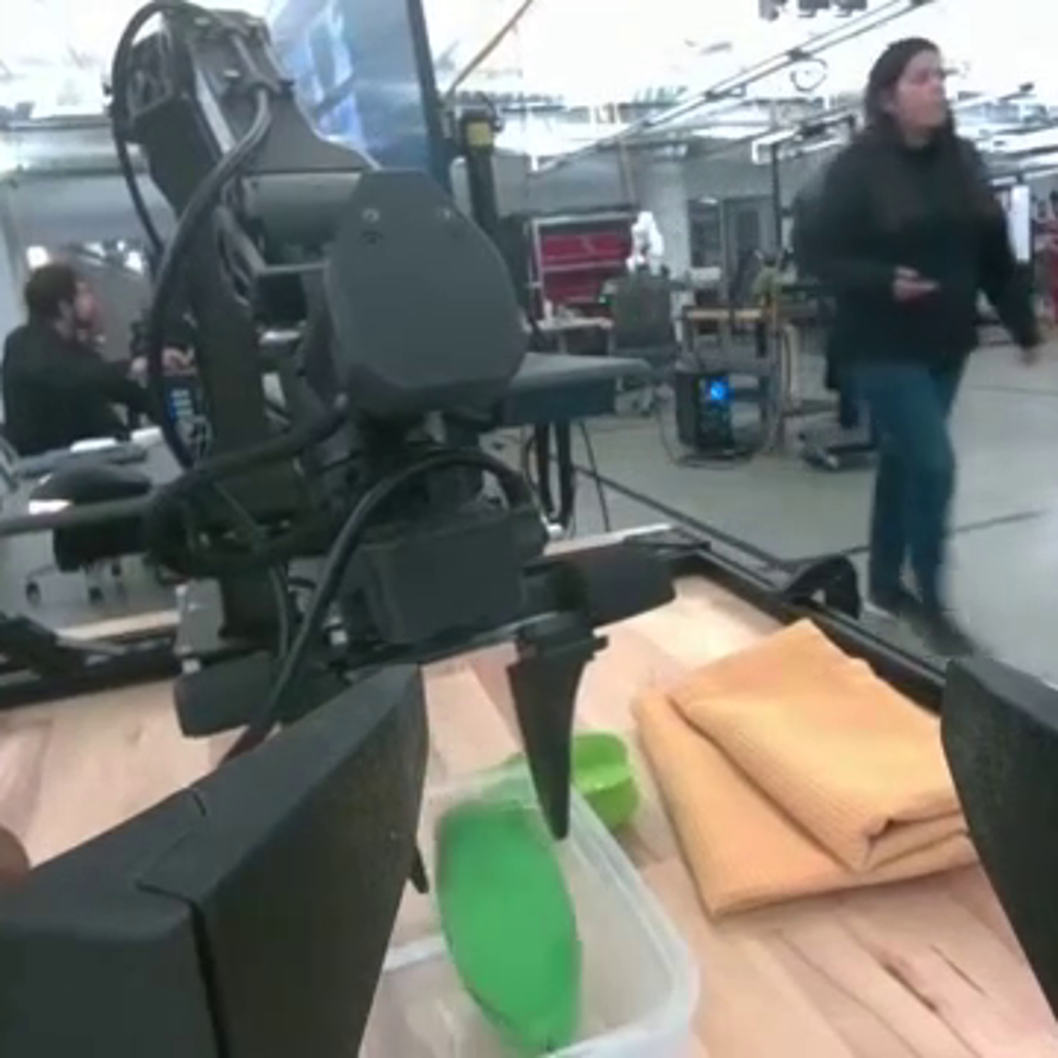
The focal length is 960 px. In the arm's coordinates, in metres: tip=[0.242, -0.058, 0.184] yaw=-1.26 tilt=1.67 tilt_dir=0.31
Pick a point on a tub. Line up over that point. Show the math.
Tub: pixel (648, 944)
Where the gripper would land: below the picture
Error right in the picture ~ -0.001 m
Error up in the picture ~ 0.166 m
Picture right, in the arm's axes = (cos(yaw), sin(yaw)) = (cos(-1.26), sin(-1.26)) = (0.306, -0.952)
Picture up, in the arm's axes = (-sin(yaw), cos(yaw)) = (0.952, 0.306)
Move = error right * picture right + error up * picture up = -0.001 * (0.306, -0.952) + 0.166 * (0.952, 0.306) = (0.158, 0.052) m
Goal = tip + move = (0.242, -0.058) + (0.158, 0.052) = (0.400, -0.006) m
Distance to move = sqrt(0.158**2 + 0.052**2) = 0.166 m
Lined up to begin with (within 0.02 m)? 0.166 >= 0.02, so no
